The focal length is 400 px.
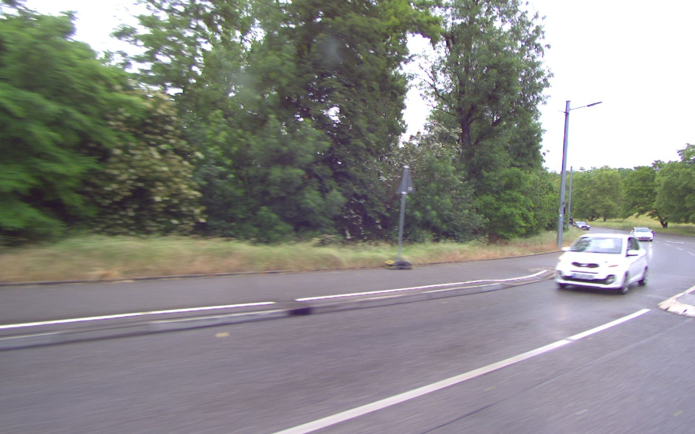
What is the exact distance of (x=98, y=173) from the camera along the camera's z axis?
1121cm

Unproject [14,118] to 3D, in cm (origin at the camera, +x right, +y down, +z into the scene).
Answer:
(-662, -187, 826)

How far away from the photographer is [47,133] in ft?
31.5

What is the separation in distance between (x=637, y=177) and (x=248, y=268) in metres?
78.0

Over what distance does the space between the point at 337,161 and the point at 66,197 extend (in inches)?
360

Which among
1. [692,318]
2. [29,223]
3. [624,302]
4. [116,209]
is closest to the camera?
[692,318]

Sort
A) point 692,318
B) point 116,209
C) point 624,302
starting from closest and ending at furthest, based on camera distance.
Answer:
point 692,318 < point 624,302 < point 116,209

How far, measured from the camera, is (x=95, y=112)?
34.5 ft

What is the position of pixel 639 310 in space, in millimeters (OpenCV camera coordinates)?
(5588, 1710, 7426)

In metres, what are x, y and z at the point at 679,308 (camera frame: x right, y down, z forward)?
(6.31, 1.67, 7.35)

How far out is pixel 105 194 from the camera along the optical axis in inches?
453

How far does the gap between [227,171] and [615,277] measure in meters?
12.4

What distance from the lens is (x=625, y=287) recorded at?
10.2 metres

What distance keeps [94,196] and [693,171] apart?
61190mm

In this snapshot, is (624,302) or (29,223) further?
(29,223)

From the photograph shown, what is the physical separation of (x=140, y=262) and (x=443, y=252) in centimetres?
1001

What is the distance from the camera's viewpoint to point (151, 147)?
12329mm

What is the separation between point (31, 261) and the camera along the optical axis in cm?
742

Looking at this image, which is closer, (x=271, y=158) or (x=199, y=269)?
(x=199, y=269)

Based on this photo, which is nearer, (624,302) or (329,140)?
(624,302)

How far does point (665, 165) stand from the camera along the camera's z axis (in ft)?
181

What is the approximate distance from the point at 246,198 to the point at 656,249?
27053mm

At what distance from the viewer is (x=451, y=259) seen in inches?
565
